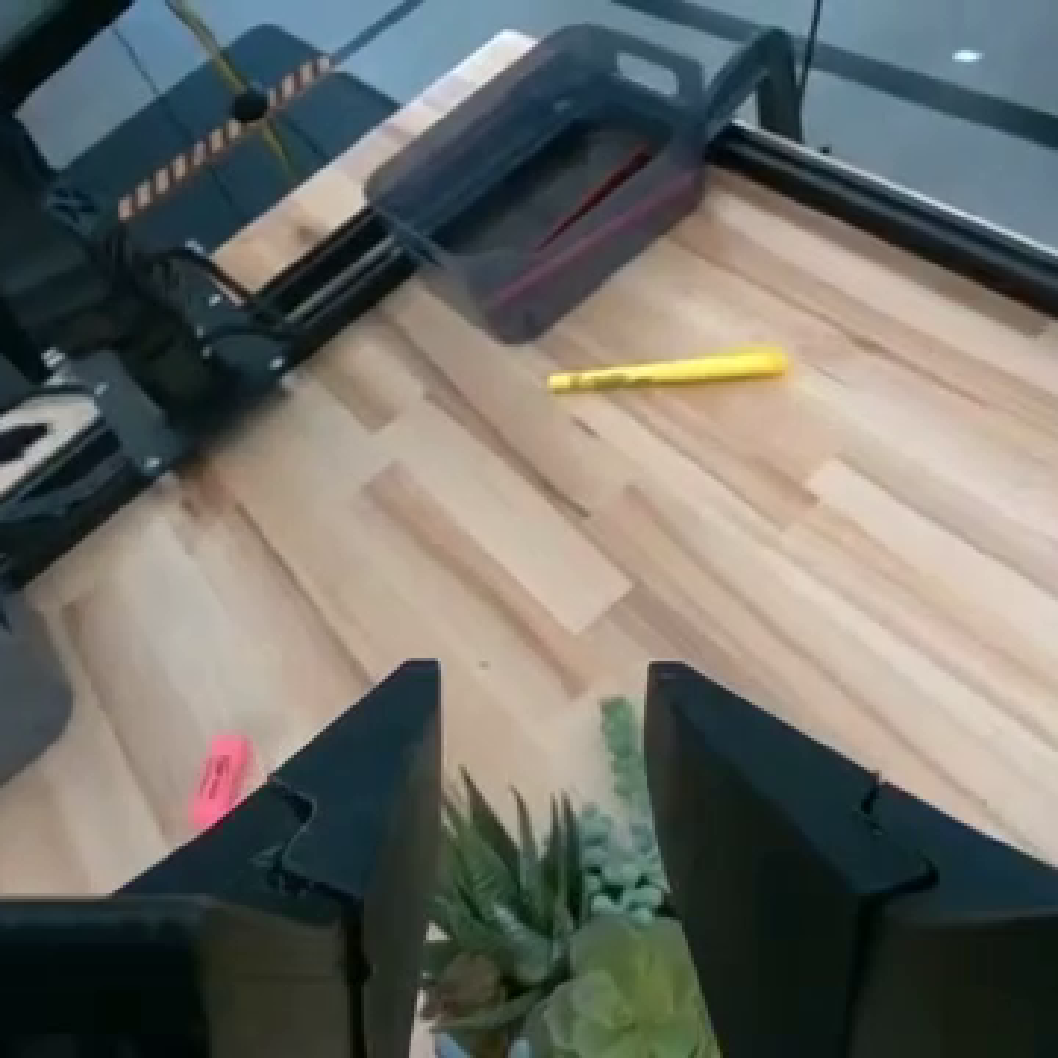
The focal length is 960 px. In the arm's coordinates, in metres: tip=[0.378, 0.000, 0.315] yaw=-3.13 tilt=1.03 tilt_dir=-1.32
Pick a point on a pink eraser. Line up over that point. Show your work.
Pink eraser: at (224, 780)
Where the gripper would land: below the image
Error right in the image ≈ -0.270 m
Error up in the image ≈ 0.144 m
Image right, in the arm's axes = (cos(yaw), sin(yaw)) = (cos(-3.13), sin(-3.13)) = (-1.000, -0.012)
Image up, in the arm's axes = (-sin(yaw), cos(yaw)) = (0.012, -1.000)
Move = error right × image right + error up × image up = -0.270 × (-1.000, -0.012) + 0.144 × (0.012, -1.000) = (0.272, -0.141) m
Target = tip + move = (0.378, 0.000) + (0.272, -0.141) = (0.650, -0.141) m
Length of the move = √(0.272² + (-0.141)²) = 0.306 m
Lined up before moving (within 0.02 m)? 0.306 ≥ 0.02, so no
